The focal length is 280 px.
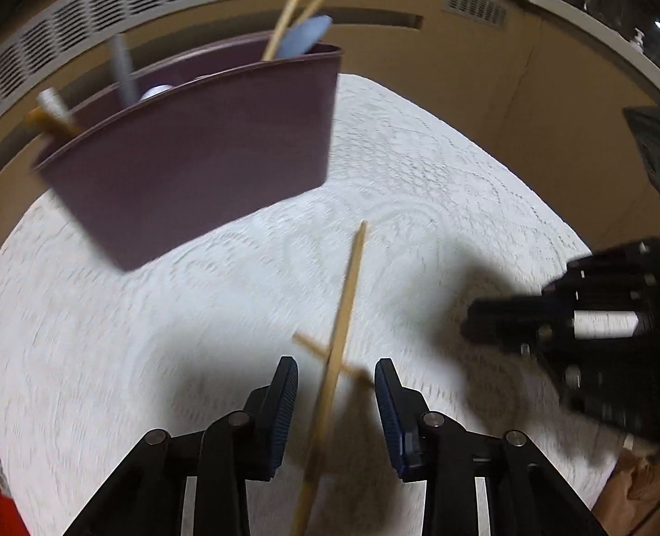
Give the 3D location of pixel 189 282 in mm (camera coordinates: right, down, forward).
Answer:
(-88, 8, 161)

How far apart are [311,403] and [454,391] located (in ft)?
0.26

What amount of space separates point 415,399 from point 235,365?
95mm

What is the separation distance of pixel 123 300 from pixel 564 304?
253mm

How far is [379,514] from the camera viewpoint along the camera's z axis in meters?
0.10

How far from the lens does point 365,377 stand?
138 mm

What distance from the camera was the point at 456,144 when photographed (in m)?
0.27

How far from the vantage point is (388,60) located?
365 millimetres

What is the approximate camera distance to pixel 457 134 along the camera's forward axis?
0.920ft

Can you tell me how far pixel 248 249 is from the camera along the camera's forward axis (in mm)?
176

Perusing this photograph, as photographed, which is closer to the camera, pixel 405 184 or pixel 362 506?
pixel 362 506

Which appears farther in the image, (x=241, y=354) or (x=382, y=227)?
(x=382, y=227)

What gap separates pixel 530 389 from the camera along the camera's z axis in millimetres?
133

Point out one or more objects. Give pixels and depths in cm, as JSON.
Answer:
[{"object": "long chopstick", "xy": [333, 383], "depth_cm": 13.5}]

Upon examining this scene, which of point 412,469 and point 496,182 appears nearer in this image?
point 412,469

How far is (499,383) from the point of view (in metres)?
0.14

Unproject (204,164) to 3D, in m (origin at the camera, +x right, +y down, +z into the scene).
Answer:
(-0.070, -0.059, 0.140)

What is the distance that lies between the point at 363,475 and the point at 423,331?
0.09m
